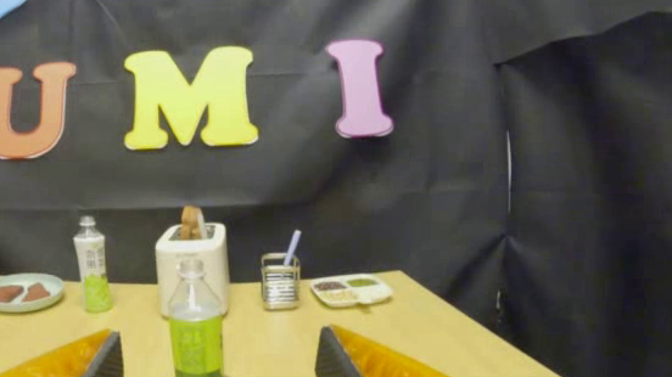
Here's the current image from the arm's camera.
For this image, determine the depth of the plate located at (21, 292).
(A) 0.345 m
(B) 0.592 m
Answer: (B)
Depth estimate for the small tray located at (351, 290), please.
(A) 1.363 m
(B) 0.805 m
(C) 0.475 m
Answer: (B)
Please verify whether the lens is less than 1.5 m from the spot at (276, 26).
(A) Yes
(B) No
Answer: (A)
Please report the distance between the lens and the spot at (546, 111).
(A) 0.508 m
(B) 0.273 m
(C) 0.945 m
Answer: (C)
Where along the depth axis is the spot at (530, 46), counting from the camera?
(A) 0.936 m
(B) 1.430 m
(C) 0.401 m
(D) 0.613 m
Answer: (A)
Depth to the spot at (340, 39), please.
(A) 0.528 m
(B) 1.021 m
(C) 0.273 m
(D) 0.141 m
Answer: (B)
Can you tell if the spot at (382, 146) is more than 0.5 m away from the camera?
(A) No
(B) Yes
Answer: (B)
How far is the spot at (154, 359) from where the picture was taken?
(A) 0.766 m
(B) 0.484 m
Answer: (B)
